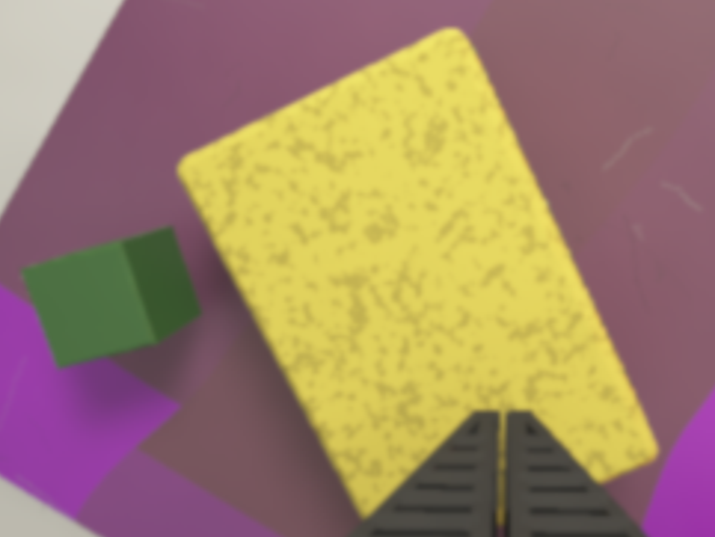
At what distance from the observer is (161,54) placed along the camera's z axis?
0.173 meters

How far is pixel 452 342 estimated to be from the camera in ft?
0.458

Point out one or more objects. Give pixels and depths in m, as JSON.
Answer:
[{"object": "sponge", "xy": [413, 271], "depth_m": 0.138}, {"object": "cube", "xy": [114, 298], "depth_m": 0.163}]

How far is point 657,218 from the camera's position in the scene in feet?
0.505

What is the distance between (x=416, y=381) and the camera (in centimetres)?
14.3

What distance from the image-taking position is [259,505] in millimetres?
195
